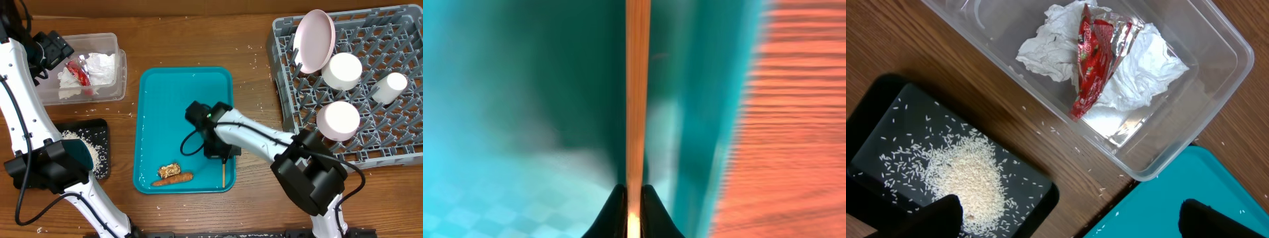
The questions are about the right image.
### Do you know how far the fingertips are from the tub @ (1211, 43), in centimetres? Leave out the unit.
27.2

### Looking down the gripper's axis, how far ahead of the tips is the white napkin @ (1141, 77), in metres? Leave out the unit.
0.237

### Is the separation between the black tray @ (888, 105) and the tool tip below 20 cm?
Nope.

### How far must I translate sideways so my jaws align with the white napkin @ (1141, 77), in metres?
right by 0.095

